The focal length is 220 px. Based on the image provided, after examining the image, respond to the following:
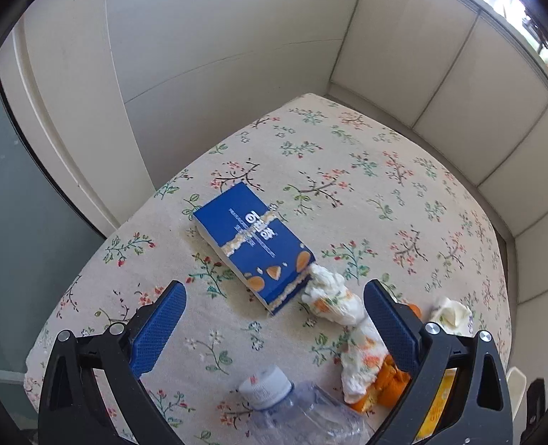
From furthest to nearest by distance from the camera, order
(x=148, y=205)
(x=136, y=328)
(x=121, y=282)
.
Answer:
(x=148, y=205) → (x=121, y=282) → (x=136, y=328)

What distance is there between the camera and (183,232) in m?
0.181

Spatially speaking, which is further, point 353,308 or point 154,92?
point 154,92

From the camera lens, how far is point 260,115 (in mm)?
539

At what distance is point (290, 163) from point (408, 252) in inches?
6.52

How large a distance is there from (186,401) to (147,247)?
0.439ft

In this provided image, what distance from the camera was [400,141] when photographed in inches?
11.46

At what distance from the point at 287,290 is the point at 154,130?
0.309m

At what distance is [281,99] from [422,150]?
438 millimetres

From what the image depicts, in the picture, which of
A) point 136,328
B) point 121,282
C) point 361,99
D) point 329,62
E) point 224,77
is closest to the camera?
point 136,328

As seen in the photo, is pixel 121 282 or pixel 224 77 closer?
pixel 121 282

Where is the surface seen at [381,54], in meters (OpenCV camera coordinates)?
(0.393, -0.616, 0.551)

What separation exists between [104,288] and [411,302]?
0.293m

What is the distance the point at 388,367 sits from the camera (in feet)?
0.433

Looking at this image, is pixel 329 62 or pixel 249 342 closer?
pixel 249 342

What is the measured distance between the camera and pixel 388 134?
29.5 centimetres

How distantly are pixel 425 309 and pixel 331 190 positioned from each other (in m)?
0.170

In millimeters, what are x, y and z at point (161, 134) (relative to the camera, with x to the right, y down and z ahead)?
(-187, -145, 310)

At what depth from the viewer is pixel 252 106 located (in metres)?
0.483

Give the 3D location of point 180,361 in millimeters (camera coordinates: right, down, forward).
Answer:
(-72, 107, 132)

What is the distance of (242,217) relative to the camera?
179 mm

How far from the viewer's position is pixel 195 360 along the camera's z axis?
13.5 cm

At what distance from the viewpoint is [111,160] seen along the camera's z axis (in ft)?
0.473
